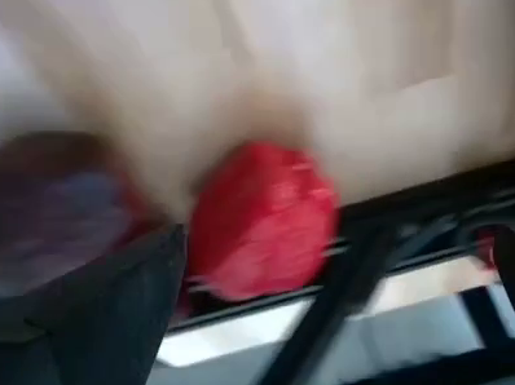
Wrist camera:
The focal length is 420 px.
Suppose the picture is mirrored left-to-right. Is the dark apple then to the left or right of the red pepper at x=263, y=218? right
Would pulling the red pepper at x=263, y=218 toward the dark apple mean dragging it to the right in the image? no
